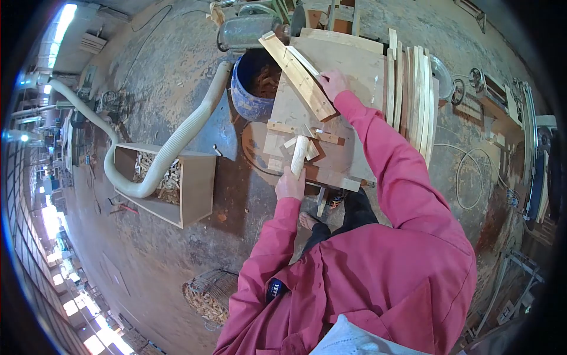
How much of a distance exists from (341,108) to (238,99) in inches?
25.67

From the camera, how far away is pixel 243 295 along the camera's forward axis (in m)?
0.306

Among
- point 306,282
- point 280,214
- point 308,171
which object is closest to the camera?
point 306,282

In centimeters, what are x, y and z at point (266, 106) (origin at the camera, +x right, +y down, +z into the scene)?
(-9.3, -37.6, 89.2)

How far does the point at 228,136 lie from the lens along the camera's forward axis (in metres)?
1.548

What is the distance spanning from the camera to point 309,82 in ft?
1.816

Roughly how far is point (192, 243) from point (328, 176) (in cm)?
188.8

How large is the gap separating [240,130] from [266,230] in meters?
1.220

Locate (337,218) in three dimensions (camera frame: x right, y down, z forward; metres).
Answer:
(0.439, 0.326, 1.448)

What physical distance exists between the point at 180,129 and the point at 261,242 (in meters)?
1.036

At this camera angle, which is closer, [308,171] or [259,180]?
[308,171]

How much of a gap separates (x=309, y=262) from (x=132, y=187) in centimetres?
139.8

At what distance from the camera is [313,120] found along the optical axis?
0.585 m

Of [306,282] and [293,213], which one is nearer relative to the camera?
[306,282]

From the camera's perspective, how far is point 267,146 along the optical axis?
0.636 metres

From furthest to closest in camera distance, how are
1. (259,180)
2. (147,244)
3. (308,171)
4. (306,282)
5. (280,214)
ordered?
(147,244), (259,180), (308,171), (280,214), (306,282)

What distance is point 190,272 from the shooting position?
1.875 m

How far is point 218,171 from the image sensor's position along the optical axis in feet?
5.347

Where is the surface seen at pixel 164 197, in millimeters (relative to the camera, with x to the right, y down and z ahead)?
(-1176, 181, 1496)

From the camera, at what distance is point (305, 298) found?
26.7 cm

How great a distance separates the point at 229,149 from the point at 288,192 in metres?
1.154

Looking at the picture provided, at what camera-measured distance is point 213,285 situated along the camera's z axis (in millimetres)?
1381

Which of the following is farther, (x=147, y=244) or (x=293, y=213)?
(x=147, y=244)
